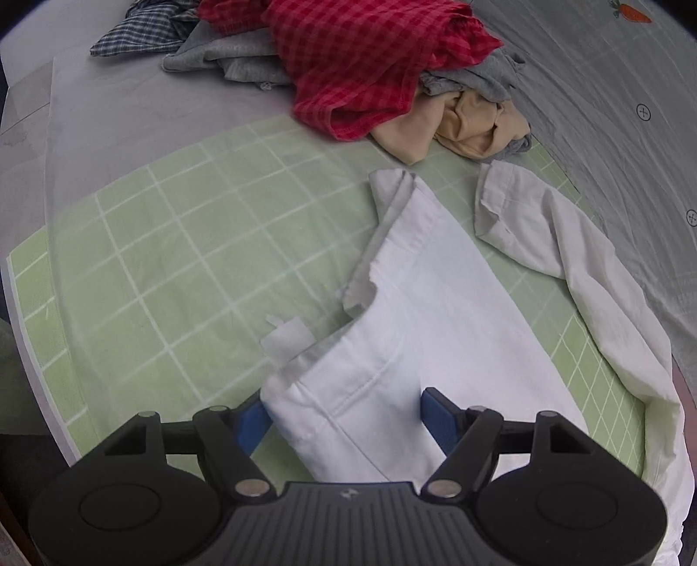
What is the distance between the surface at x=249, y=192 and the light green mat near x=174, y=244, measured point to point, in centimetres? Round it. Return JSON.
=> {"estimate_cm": 7}
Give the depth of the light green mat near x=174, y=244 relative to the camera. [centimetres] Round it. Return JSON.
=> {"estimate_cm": 18}
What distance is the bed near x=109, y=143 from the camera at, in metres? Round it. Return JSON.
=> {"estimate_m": 0.19}
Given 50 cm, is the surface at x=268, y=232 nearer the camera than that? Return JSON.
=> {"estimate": true}
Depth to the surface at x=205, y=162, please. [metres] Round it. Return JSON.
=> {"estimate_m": 0.21}
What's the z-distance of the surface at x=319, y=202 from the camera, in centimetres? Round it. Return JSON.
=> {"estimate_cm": 23}
